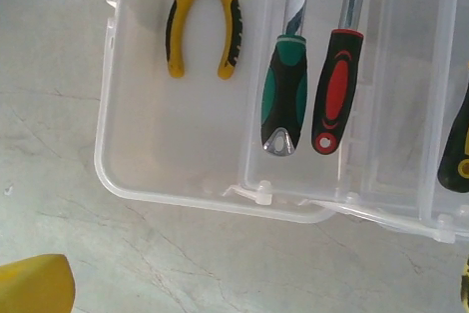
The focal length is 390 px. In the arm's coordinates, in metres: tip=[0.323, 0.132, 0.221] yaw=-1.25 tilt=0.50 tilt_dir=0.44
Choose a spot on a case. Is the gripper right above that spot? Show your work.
Case: pixel (106, 160)
Where the gripper would land: (279, 201)
Gap right in the image ≈ -0.108 m
Gap up in the image ≈ 0.021 m
Image right, in the arm's axes = (cos(yaw), sin(yaw)) = (cos(-1.25), sin(-1.25)) = (0.315, -0.949)
Image up, in the arm's axes = (-sin(yaw), cos(yaw)) = (0.949, 0.315)
Move = gap right × image right + gap up × image up = -0.108 × (0.315, -0.949) + 0.021 × (0.949, 0.315) = (-0.014, 0.109) m
Target = tip + move = (0.323, 0.132) + (-0.014, 0.109) = (0.309, 0.241) m
Distance to move = √((-0.014)² + 0.109²) = 0.110 m
Lined up (within 0.02 m)? 0.110 ≥ 0.02, so no
